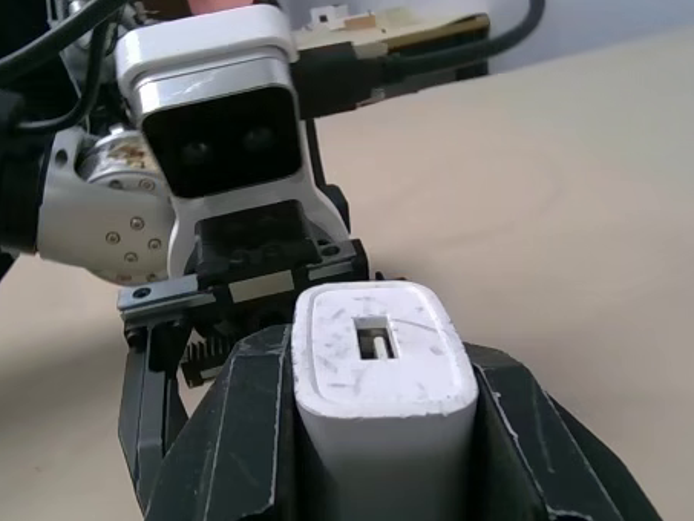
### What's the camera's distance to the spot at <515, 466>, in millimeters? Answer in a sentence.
The depth of the spot at <515, 466> is 63 mm.

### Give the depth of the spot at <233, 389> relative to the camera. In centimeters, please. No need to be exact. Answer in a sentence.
From where the picture was taken, the spot at <233, 389> is about 7 cm away.

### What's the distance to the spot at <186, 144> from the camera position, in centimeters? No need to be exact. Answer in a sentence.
Looking through the camera, the spot at <186, 144> is about 16 cm away.

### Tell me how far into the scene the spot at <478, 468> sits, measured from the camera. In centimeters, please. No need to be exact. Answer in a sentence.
The distance between the lens and the spot at <478, 468> is 7 cm.

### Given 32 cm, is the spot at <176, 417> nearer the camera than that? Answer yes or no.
yes

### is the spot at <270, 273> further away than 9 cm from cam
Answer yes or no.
yes

